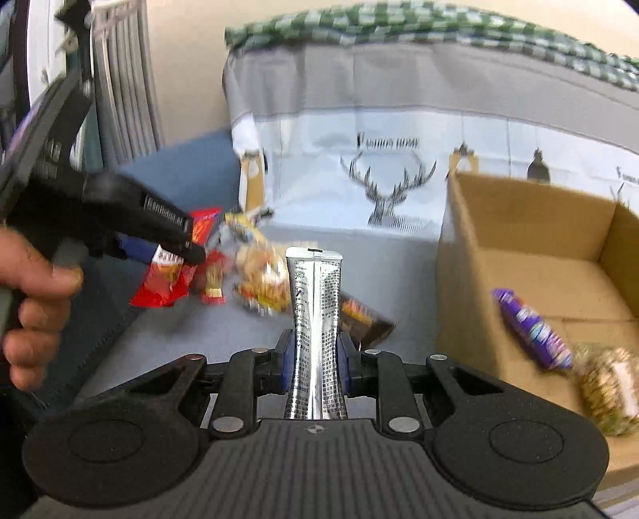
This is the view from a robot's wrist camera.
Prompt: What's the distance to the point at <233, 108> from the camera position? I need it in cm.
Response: 52.9 cm

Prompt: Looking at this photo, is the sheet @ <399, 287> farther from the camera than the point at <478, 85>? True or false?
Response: False

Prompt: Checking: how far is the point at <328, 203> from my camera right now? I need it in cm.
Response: 56.7 cm

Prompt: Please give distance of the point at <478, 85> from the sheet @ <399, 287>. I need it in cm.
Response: 46.4 cm

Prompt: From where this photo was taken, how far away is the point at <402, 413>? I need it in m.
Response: 0.061 m

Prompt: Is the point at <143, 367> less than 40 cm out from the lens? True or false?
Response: True

